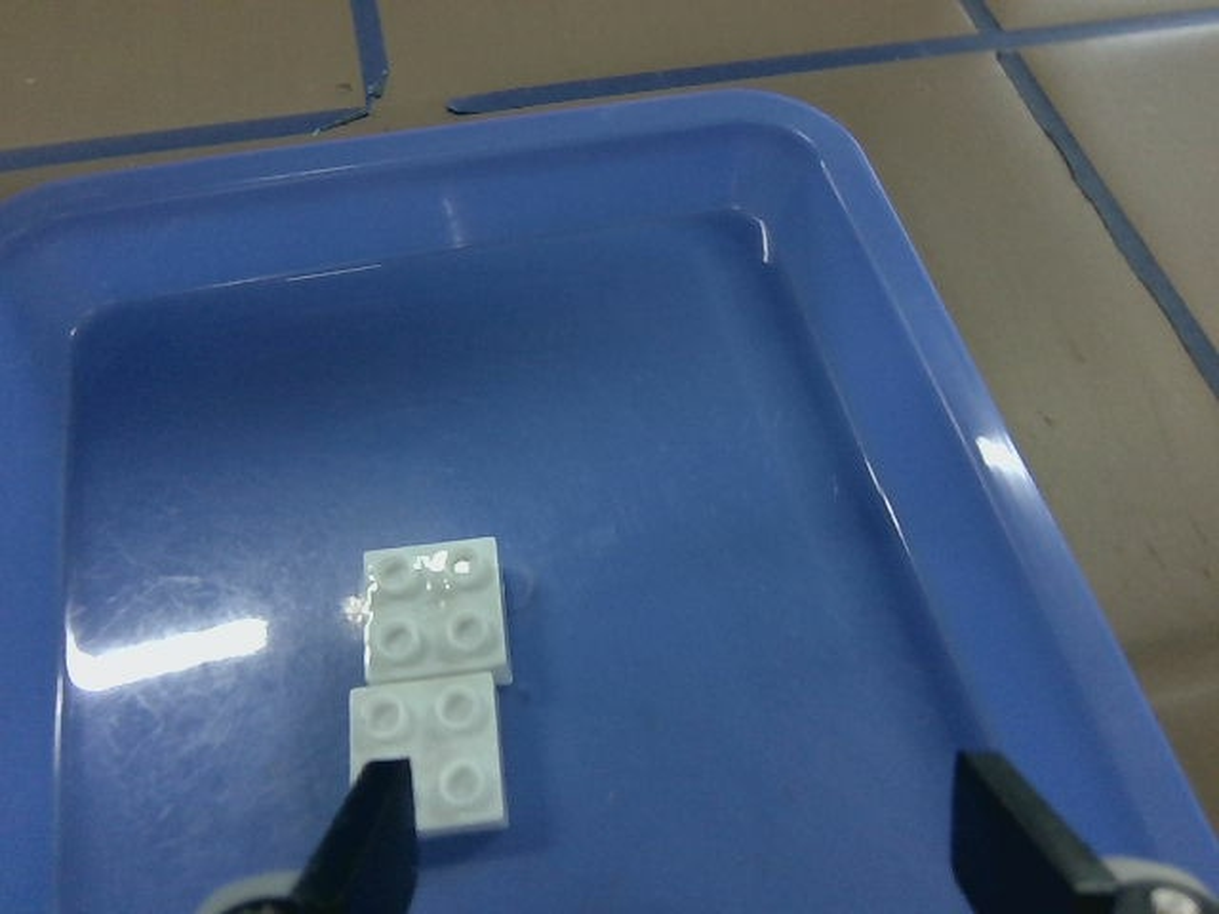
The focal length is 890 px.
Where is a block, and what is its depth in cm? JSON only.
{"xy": [439, 724], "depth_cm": 19.6}
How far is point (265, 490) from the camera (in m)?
0.24
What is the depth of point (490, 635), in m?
0.21
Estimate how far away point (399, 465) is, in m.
0.25
